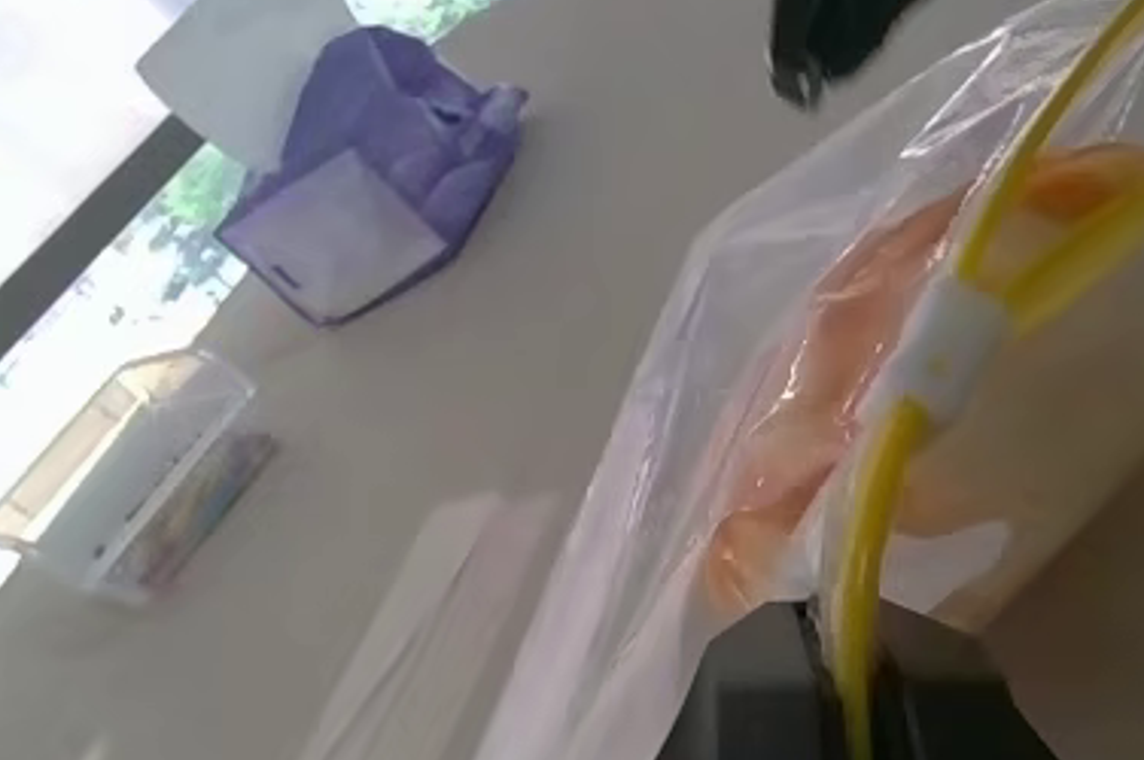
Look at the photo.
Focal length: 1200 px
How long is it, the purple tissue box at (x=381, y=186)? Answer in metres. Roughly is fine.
0.12 metres.
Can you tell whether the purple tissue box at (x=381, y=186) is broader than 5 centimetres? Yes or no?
Yes.
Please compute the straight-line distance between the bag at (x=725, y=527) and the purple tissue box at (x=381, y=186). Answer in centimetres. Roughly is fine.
35 centimetres.
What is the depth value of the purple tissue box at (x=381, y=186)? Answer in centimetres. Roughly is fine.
46 centimetres.
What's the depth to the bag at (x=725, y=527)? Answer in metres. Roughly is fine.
0.17 metres.
